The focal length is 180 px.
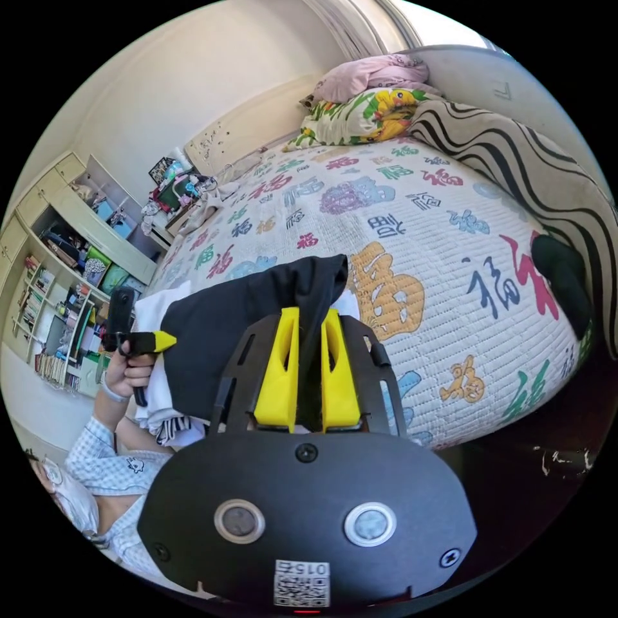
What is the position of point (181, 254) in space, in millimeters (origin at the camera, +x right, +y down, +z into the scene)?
(-751, -344, 909)

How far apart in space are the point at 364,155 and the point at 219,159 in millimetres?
2181

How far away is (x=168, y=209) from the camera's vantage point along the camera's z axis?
6.057ft

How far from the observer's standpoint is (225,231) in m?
0.719

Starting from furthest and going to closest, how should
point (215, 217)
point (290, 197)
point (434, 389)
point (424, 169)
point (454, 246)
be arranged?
point (215, 217) → point (290, 197) → point (424, 169) → point (454, 246) → point (434, 389)

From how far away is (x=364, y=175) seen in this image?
506mm

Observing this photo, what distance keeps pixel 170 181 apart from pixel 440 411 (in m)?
2.938

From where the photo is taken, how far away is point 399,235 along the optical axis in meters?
0.332

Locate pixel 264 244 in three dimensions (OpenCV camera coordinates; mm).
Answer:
(-127, -200, 514)

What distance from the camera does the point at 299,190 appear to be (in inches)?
24.15

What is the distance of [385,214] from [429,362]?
13.69 inches

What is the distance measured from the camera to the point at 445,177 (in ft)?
1.211

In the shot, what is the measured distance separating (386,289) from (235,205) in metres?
0.960

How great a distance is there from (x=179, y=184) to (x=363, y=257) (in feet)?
8.459

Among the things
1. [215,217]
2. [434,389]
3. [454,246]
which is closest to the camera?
[434,389]

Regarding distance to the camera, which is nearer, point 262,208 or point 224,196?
point 262,208

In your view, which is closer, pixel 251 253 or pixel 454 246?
pixel 454 246

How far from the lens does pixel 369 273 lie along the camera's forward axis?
321mm

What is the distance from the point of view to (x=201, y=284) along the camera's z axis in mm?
596

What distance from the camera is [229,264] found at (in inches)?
21.97

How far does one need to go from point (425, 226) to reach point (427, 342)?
0.848ft

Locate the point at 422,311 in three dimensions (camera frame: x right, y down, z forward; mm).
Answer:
(181, -1, 250)

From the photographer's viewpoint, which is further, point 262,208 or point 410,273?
point 262,208
